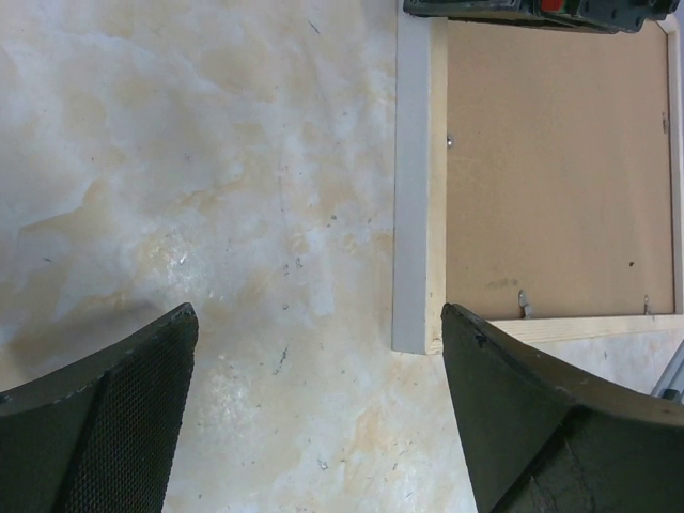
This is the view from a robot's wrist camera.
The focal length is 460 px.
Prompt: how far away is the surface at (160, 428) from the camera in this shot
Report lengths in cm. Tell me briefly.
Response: 11.0 cm from the camera.

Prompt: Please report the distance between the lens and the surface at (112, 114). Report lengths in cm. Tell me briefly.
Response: Roughly 14.6 cm.

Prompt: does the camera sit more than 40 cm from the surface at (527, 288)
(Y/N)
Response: N

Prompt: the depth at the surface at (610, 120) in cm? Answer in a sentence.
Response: The surface at (610, 120) sits about 40.7 cm away.

